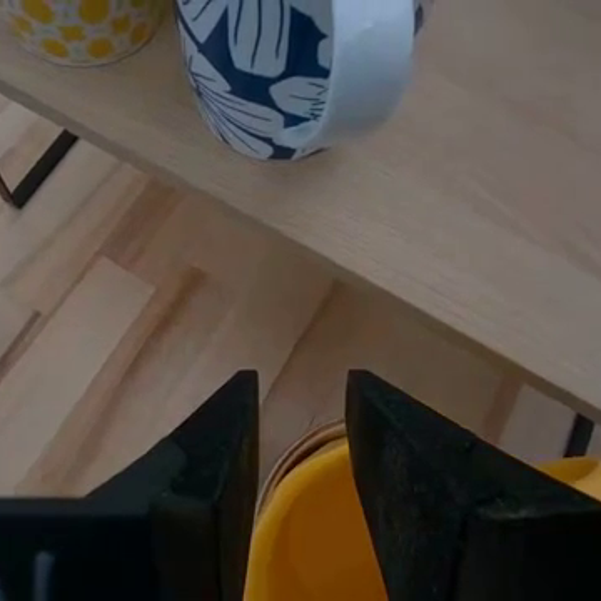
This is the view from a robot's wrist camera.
Horizontally, the dotted mug is offset from the gripper to the left.
The forward distance from the fingertips along the tool axis to the dotted mug is 13.0 centimeters.
